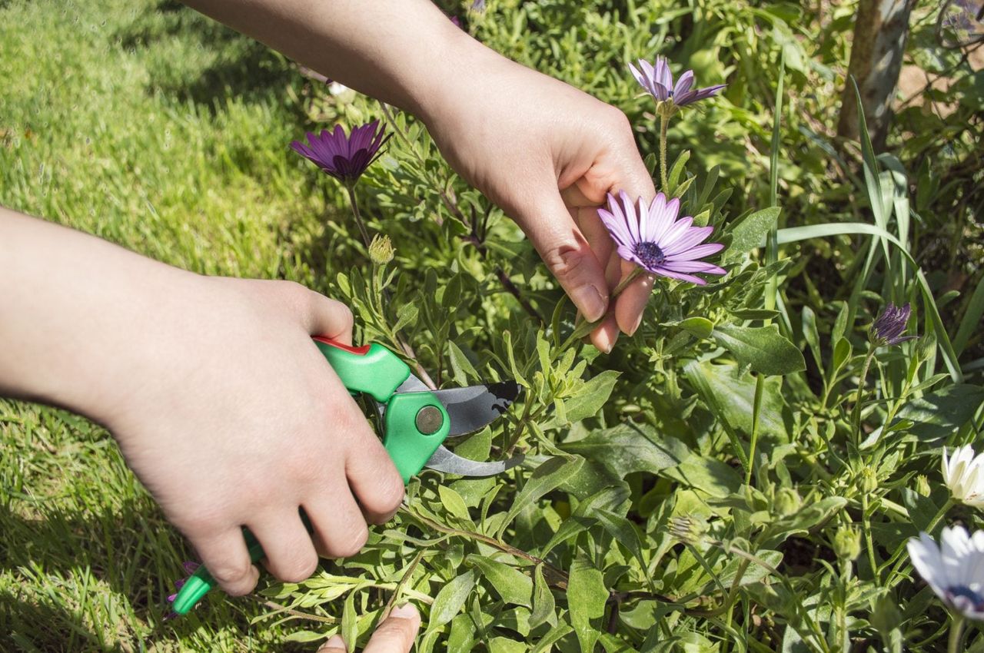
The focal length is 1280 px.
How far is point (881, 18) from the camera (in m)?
0.836
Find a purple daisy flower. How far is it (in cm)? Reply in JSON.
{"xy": [659, 237], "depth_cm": 57.1}
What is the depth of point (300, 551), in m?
0.508
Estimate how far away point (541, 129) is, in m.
0.600
